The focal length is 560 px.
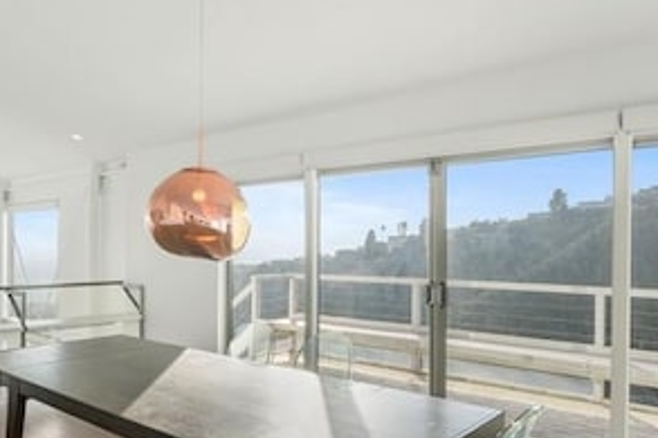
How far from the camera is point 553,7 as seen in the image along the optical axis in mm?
2949

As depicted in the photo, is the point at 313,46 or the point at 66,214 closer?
the point at 313,46

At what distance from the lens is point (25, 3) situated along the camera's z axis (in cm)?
347

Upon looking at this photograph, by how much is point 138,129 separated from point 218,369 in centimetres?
351

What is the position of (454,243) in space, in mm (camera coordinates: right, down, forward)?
(853, 179, 3906)

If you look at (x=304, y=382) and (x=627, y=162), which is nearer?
(x=304, y=382)

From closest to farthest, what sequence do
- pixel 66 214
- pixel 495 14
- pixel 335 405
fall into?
pixel 335 405, pixel 495 14, pixel 66 214

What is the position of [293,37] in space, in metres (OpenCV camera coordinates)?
(-0.24, -1.13, 3.51)

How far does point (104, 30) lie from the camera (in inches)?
145

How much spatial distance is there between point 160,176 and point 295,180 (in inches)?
67.0

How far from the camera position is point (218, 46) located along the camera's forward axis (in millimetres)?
3727

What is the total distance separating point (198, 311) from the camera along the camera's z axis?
538 centimetres

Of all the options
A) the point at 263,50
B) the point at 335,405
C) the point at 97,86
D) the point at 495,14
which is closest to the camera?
the point at 335,405

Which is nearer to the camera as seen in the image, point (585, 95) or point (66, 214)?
point (585, 95)

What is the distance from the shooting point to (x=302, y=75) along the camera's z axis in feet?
13.0

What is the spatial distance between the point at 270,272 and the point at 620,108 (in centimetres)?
306

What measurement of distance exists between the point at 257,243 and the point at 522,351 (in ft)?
8.36

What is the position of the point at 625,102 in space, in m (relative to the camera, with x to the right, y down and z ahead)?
(1.61, -0.63, 3.19)

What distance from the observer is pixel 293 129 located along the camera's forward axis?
4721 mm

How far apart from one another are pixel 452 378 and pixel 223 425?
2.56 metres

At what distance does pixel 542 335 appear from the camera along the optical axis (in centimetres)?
367

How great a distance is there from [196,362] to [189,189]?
38.6 inches

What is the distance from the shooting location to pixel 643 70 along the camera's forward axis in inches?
124
